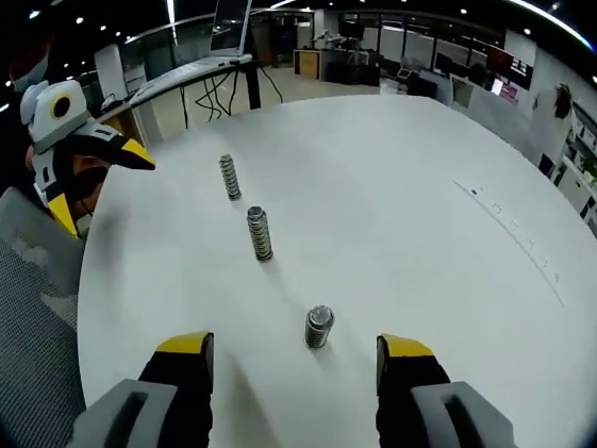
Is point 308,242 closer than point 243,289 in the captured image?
No

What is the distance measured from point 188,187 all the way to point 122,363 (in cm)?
24.5

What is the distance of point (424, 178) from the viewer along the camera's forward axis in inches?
12.09

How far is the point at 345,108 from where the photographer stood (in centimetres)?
52.6

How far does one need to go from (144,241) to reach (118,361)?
0.148 metres

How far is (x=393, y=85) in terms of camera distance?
161.53 inches

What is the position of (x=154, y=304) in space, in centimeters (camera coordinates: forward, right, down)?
(17.3, -13.7, 7.5)

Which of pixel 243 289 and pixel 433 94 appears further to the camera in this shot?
pixel 433 94

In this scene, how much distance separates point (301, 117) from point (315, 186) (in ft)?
0.872

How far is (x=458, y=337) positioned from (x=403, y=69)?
5.594 meters

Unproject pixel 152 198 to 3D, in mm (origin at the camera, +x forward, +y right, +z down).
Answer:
(286, -217, -42)

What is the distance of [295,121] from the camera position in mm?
450

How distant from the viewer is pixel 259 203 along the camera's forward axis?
266 millimetres

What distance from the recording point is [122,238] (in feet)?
0.762

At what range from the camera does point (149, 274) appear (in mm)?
197

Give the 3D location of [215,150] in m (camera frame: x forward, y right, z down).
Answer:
(0.371, -0.147, -0.134)

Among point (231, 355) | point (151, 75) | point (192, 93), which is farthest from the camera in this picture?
point (151, 75)

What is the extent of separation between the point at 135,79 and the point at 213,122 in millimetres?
6471

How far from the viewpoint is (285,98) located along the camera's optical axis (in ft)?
10.185

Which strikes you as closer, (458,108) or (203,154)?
(203,154)

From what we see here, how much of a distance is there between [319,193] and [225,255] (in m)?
0.137

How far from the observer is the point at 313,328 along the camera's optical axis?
0.119 metres

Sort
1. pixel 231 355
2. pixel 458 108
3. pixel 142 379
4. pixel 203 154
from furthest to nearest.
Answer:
pixel 458 108 > pixel 203 154 > pixel 231 355 > pixel 142 379
